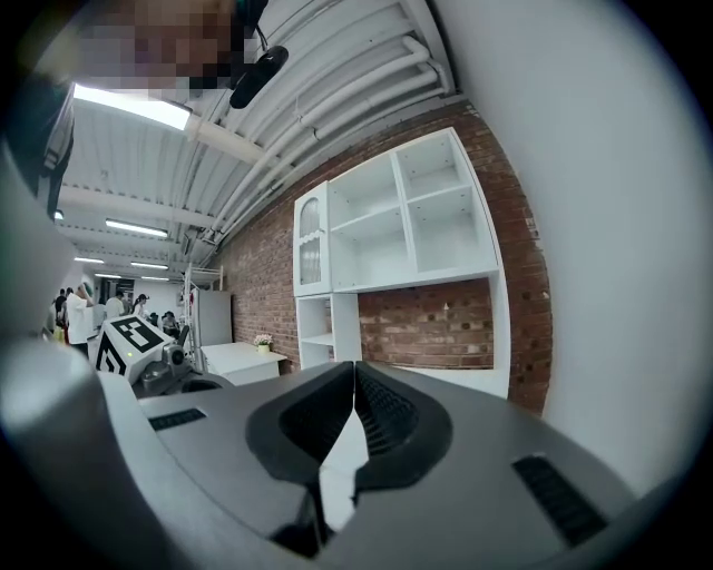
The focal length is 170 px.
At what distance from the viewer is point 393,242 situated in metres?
0.916

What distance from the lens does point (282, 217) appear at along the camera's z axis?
1725 millimetres

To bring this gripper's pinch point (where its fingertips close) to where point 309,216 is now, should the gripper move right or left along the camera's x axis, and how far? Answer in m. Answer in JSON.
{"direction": "left", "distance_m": 0.287}

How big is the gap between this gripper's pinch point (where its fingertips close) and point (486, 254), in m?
0.677

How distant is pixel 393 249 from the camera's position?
915mm

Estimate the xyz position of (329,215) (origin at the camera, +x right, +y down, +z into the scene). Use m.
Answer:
(-0.154, -0.369, 0.878)

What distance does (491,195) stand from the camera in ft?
2.293

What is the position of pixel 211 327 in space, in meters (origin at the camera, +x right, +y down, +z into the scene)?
(-2.162, 0.668, 1.986)

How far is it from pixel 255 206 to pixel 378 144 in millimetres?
1722

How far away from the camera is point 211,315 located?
6.628ft

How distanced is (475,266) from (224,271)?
149.14 inches

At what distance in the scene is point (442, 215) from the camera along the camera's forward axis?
73.2cm

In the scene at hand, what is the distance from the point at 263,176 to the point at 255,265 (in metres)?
1.120

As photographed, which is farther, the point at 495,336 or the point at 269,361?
the point at 269,361

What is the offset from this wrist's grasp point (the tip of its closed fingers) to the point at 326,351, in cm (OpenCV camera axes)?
(-19.8, 40.9, 97.2)

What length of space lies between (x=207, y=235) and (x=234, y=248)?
669 millimetres

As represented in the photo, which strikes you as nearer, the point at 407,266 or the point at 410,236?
the point at 410,236

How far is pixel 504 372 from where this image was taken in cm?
42.9

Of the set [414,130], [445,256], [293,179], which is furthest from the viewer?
[293,179]

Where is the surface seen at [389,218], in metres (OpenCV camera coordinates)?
(0.152, -0.305, 0.766)

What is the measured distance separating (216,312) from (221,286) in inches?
32.92

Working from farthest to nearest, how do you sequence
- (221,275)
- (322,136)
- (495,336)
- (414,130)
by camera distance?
1. (221,275)
2. (322,136)
3. (414,130)
4. (495,336)

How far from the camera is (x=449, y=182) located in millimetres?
759

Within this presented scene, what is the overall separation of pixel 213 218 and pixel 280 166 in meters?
2.353

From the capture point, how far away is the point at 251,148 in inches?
51.86

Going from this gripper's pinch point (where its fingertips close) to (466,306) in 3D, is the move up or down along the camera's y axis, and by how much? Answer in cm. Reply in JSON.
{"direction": "down", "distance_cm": 6.8}

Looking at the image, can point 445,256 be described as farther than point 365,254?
No
